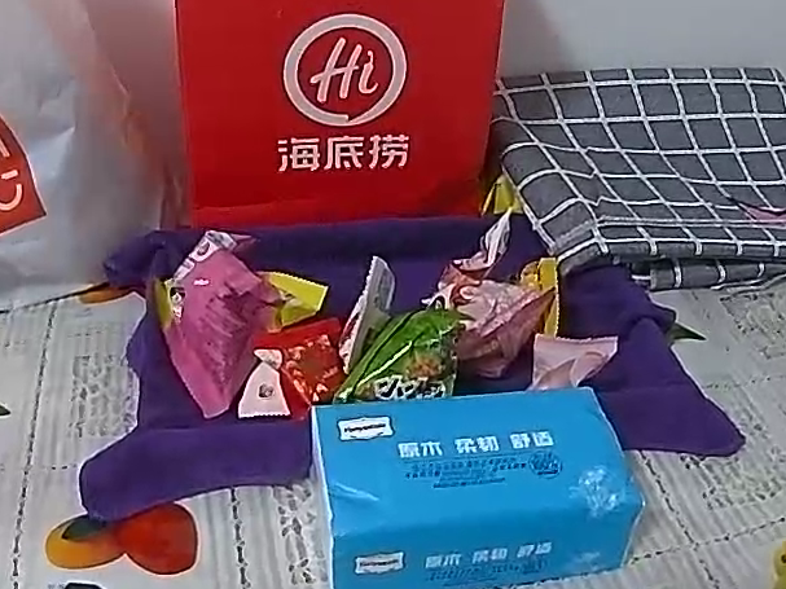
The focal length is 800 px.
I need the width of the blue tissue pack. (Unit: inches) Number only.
3.9

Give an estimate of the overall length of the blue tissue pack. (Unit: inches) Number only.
5.9

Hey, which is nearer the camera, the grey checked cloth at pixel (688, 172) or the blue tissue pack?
blue tissue pack

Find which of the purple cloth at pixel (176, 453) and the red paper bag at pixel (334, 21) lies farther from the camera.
red paper bag

